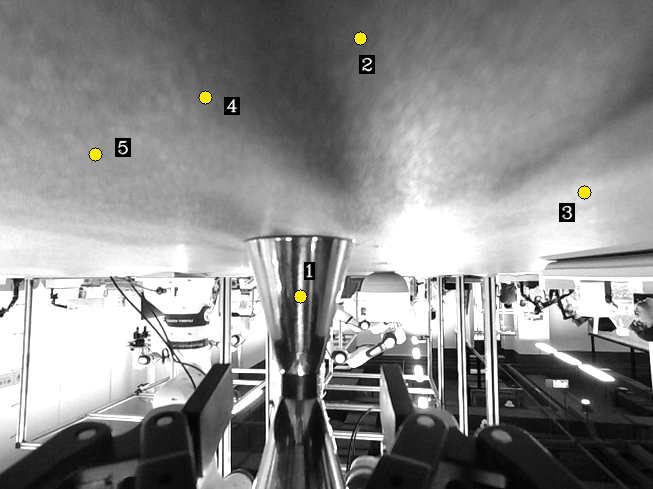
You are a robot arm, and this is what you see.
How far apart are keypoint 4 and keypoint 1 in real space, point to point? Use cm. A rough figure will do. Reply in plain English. The distance is about 10 cm.
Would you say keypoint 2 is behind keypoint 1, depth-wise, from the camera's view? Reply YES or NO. NO
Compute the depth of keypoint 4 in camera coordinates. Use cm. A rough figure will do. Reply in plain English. Somewhere near 4 cm.
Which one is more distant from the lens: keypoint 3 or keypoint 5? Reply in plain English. The farther one is keypoint 3.
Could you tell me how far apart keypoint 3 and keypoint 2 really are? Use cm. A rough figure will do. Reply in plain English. Estimated: 7 cm.
